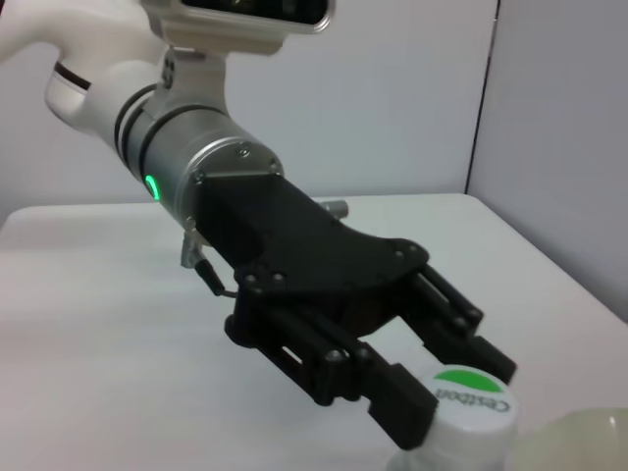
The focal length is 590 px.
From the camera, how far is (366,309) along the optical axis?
23.0 cm

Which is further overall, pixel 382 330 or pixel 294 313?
pixel 382 330

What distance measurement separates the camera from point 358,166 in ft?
2.672

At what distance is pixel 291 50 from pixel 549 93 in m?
0.302

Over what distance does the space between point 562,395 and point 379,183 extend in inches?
16.99

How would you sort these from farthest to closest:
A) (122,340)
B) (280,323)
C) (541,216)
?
(541,216) > (122,340) > (280,323)

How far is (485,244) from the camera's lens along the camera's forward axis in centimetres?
70.1

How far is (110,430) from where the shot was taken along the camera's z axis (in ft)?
1.336

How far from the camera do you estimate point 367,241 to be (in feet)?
0.818

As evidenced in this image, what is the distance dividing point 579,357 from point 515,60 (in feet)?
1.276

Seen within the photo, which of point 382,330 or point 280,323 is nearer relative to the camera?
point 280,323

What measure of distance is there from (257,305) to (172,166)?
0.101 meters

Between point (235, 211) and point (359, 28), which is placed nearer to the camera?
point (235, 211)

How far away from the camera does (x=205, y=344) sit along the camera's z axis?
49.8 centimetres

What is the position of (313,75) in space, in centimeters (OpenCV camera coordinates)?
(-0.9, -20.1, 74.1)

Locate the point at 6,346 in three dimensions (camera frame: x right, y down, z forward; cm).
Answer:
(-25.2, 8.9, 48.2)

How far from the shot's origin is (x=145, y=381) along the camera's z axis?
454 millimetres

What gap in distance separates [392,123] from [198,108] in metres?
0.527

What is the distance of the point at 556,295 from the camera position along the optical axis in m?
0.604

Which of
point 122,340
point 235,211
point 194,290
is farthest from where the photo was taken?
point 194,290

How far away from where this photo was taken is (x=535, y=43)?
0.693 metres

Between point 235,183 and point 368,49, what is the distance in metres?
0.518

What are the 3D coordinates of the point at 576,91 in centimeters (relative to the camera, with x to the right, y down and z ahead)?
(27.0, -15.3, 63.3)
